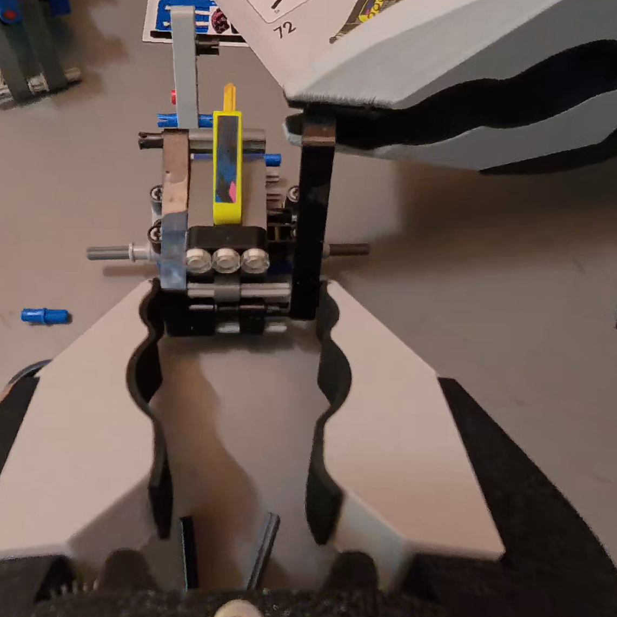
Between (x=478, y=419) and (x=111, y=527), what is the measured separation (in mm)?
69

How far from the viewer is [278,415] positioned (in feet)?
0.494

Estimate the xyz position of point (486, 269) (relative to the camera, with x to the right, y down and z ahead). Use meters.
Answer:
(0.067, -0.015, 0.187)

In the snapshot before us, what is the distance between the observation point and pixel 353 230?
18.3cm

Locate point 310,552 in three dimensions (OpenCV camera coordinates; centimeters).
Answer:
(-0.1, 7.8, 13.6)

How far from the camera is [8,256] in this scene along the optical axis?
0.502 ft

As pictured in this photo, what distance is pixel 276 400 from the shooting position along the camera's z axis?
0.499ft

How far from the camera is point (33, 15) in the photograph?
16.1cm

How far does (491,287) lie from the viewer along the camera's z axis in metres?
0.184

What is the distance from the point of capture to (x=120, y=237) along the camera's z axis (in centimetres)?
16.4

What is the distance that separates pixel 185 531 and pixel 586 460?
138 millimetres

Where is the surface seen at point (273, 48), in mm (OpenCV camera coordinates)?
(-19, -121, 209)

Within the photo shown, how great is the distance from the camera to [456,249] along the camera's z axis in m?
0.188

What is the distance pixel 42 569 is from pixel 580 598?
7.1cm

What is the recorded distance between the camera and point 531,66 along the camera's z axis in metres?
0.110
